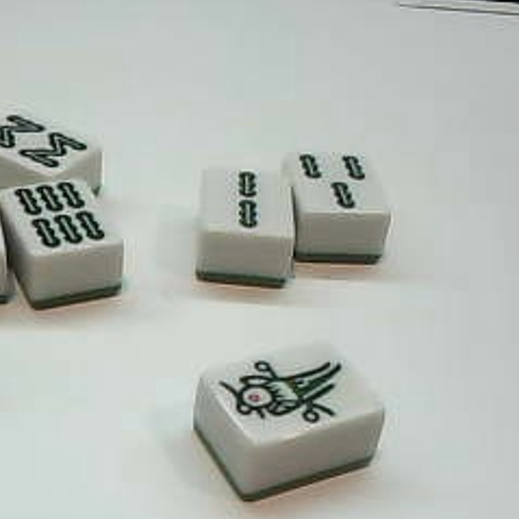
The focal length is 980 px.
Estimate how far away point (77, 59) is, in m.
0.486
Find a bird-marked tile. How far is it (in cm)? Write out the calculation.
Position in the image: (289, 418)
Endpoints: (202, 443), (375, 391)
Apparent span = sqrt((375 - 202)^2 + (443 - 391)^2) = 181 px
True span: about 5.0 cm
Distance = focal length * true span / apparent span = 980 * 5.0 / 181 = 27.1 cm
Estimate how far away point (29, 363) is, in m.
0.306
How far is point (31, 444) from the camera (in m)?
0.279
